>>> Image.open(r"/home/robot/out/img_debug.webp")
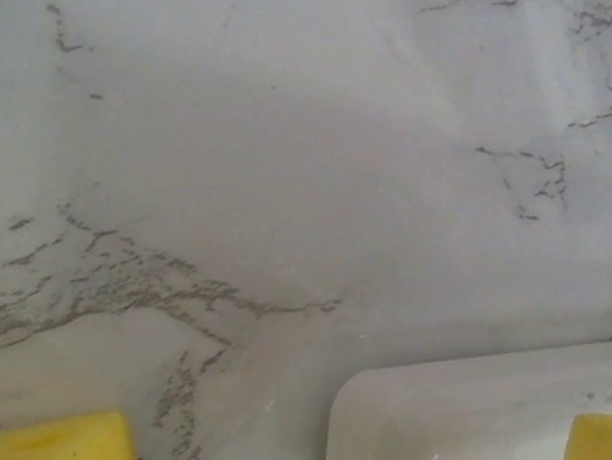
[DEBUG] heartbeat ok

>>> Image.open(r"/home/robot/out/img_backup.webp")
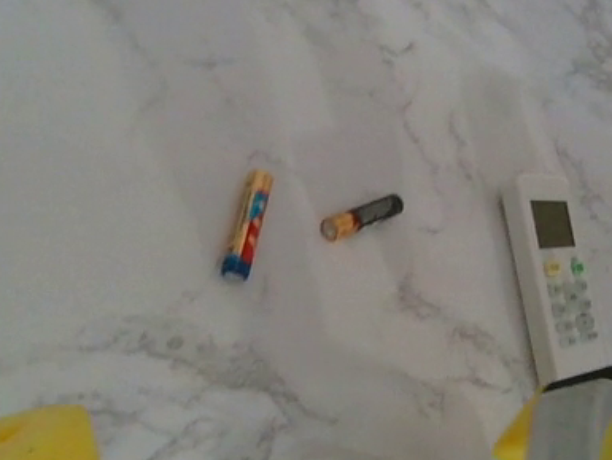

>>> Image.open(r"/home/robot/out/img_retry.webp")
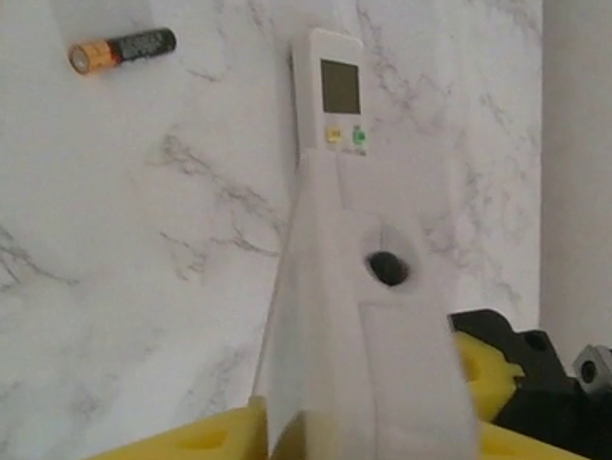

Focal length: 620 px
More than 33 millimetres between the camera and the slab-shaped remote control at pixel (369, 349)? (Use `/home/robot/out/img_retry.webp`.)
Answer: yes
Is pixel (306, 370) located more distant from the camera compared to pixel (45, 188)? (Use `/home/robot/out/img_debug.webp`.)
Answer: yes
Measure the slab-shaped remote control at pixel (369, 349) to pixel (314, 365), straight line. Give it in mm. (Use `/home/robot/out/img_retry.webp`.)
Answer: 7 millimetres
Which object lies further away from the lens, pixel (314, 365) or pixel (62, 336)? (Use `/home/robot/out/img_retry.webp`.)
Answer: pixel (62, 336)
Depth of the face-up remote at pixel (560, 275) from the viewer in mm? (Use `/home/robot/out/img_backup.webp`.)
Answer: 326 millimetres
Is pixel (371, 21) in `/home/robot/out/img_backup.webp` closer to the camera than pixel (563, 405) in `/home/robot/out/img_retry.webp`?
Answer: no
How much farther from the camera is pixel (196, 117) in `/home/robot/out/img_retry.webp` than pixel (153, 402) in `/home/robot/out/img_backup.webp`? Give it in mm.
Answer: 67 millimetres
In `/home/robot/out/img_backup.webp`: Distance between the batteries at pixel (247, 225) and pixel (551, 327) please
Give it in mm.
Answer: 177 millimetres
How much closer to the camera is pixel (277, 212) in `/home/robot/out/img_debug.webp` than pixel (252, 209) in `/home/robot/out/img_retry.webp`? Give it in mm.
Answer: 195 millimetres
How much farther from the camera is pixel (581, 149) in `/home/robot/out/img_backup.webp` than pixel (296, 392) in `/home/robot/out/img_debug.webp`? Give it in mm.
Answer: 299 millimetres
